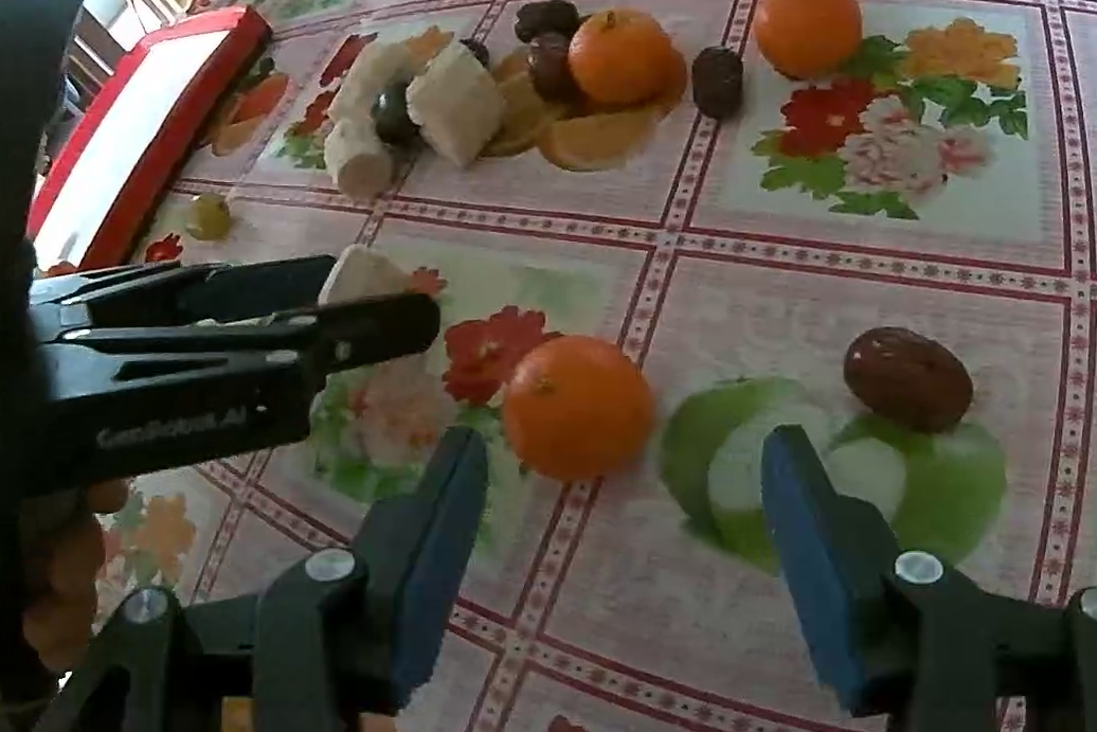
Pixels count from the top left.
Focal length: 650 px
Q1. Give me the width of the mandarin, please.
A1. 3.7 cm

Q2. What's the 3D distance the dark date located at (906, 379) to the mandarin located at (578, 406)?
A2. 7.5 cm

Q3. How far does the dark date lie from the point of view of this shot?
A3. 13.5 cm

